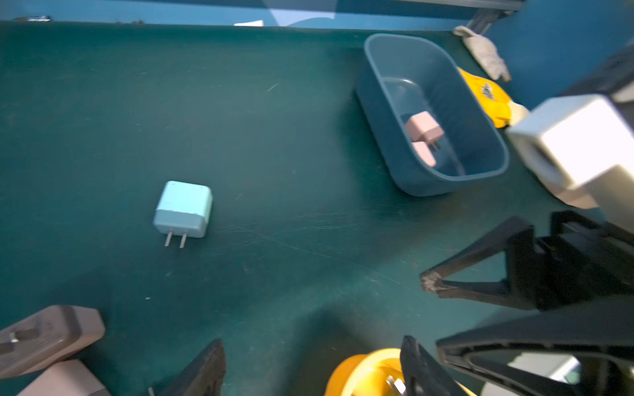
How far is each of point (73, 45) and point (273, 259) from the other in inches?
13.25

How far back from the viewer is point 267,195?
254 millimetres

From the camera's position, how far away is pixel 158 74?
0.905 feet

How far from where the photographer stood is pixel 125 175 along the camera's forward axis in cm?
22.5

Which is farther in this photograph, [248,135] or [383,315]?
[248,135]

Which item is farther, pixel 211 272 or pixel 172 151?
pixel 172 151

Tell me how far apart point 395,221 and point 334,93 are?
20.4cm

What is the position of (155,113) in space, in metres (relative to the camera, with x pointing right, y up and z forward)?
(-0.183, 0.105, 0.256)

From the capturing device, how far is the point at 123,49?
27.7cm

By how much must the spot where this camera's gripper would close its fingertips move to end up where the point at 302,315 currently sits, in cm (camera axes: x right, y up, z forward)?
(-1.1, -4.7, 12.4)

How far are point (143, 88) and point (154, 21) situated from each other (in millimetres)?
126

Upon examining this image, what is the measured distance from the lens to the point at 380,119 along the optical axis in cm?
29.3

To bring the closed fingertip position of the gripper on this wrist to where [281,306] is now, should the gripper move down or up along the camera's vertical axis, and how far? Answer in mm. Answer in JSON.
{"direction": "down", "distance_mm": 37}

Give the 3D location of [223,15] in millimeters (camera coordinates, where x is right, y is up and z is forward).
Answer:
(-140, 282, 343)

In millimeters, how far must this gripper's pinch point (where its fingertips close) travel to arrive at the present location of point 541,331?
103

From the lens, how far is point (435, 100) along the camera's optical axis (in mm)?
372

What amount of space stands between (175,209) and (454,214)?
0.343 m

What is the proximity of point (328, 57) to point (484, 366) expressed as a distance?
0.408 metres

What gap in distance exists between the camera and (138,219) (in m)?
0.213

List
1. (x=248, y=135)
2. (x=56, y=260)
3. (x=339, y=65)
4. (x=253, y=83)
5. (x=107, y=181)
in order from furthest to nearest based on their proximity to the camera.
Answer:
(x=339, y=65)
(x=253, y=83)
(x=248, y=135)
(x=107, y=181)
(x=56, y=260)

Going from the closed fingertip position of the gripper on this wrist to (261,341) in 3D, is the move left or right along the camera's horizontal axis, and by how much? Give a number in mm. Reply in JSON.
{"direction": "left", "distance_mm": 48}

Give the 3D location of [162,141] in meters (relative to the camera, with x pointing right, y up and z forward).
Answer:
(-0.168, 0.071, 0.246)

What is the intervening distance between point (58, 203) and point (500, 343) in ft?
1.134

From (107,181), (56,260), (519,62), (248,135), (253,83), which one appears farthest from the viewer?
(519,62)

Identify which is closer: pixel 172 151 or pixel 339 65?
pixel 172 151

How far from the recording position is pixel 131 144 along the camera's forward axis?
9.34 inches

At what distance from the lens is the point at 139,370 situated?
176mm
